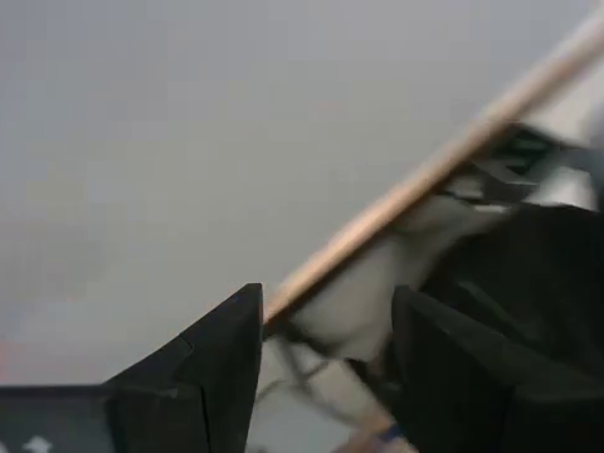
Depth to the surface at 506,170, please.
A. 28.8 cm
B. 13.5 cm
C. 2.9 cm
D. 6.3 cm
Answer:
A. 28.8 cm
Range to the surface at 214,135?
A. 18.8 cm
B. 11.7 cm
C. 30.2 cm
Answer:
A. 18.8 cm
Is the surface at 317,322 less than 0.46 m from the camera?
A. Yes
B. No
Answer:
A. Yes
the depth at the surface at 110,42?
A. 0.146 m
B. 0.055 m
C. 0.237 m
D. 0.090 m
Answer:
A. 0.146 m
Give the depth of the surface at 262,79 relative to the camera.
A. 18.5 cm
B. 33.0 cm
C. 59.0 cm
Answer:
A. 18.5 cm
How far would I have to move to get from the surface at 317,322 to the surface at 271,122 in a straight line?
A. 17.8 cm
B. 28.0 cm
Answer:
A. 17.8 cm
